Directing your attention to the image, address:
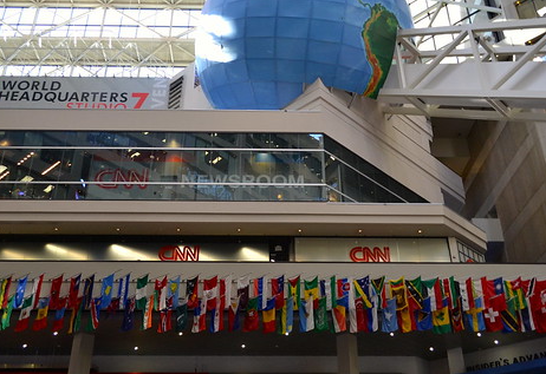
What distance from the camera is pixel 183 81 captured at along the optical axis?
31.0 meters

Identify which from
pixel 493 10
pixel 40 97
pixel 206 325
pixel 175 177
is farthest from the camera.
pixel 493 10

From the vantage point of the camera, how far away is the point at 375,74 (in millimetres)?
24311

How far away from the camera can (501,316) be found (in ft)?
64.7

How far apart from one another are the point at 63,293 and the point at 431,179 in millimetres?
19032

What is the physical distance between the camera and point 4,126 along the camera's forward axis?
24.4 m

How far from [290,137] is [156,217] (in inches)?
254

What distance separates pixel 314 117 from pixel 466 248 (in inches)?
362

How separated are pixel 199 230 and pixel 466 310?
10670mm

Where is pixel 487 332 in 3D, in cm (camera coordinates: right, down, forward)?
(826, 559, 2195)

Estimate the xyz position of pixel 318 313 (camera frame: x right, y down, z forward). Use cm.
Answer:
(155, 430, 1935)

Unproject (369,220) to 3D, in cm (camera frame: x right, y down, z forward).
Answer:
(385, 132, 2262)

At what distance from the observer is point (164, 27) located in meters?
56.6

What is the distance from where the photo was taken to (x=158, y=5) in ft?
183

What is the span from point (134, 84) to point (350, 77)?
11435mm

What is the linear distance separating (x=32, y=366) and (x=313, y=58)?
17716 mm

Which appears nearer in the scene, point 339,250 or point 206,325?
point 206,325

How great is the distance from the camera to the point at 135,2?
55495 mm

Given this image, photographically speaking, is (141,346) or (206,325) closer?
(206,325)

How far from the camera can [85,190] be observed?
22.9 meters

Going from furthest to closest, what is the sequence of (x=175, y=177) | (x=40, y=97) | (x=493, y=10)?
(x=493, y=10) > (x=40, y=97) > (x=175, y=177)

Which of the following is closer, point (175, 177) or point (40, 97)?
point (175, 177)

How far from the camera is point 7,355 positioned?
24638 millimetres
